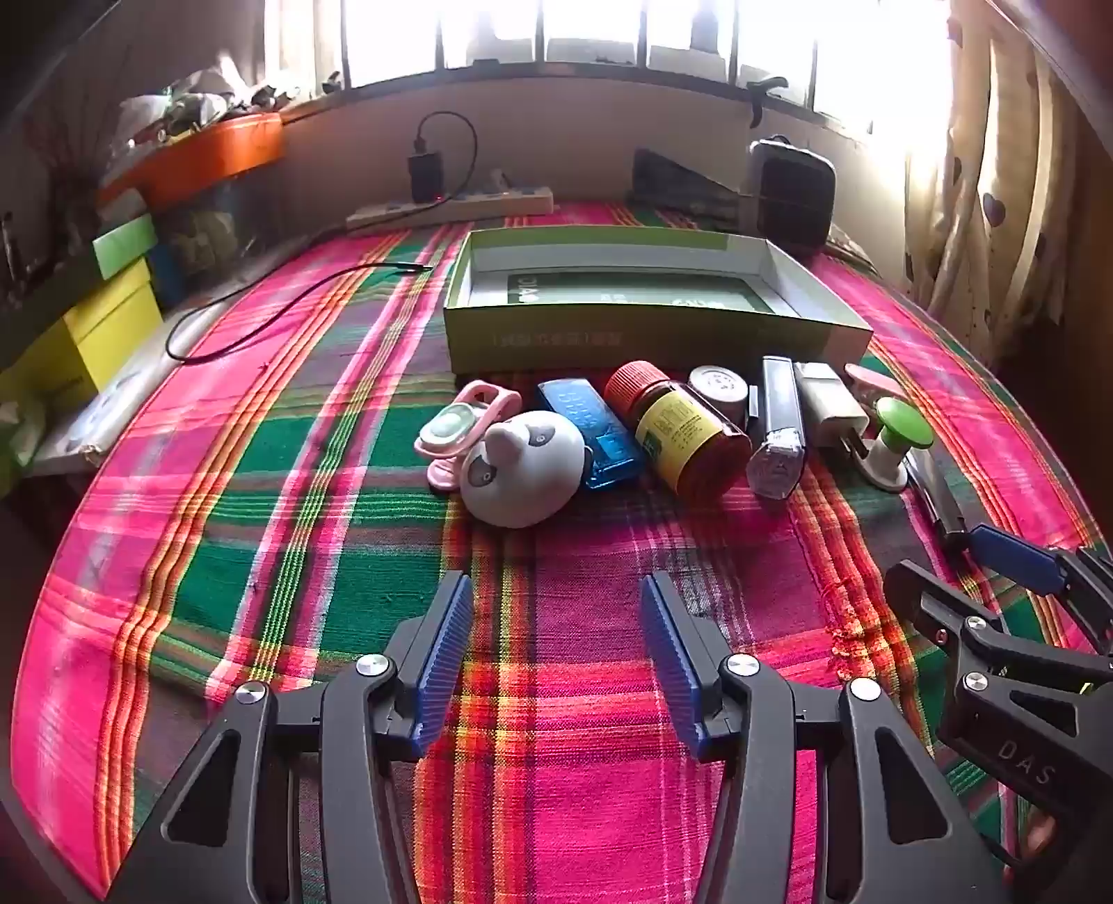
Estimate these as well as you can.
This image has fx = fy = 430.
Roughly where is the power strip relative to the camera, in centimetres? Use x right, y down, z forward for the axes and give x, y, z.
(-4.2, -31.9, 43.4)
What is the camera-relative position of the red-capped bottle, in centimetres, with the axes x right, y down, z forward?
(4.4, -0.8, 13.2)
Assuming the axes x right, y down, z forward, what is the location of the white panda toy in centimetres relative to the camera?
(-0.9, -0.2, 13.6)
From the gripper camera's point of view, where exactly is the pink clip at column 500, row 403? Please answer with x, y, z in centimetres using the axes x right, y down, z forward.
(-2.1, -2.6, 15.8)
